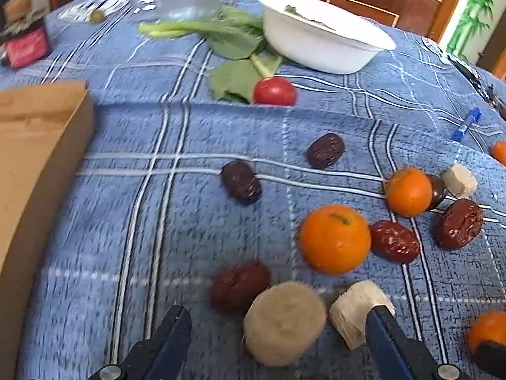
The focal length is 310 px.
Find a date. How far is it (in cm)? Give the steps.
Position in the image: (393, 242)
Edges: (386, 259), (401, 225)
Size in pixels = sqrt((401 - 386)**2 + (259 - 225)**2) = 37 px
Physical size ~ 2.0 cm
Depth = focal length * physical size / size in pixels = 310 * 2.0 / 37 = 16.8 cm
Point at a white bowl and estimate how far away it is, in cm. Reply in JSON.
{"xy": [344, 47], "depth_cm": 23.4}
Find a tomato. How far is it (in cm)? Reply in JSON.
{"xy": [275, 89], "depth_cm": 20.5}
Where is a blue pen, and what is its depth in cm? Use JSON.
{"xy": [473, 117], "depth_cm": 29.4}
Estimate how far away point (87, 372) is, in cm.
10.7
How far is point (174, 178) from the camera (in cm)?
17.2
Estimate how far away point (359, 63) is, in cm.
26.2
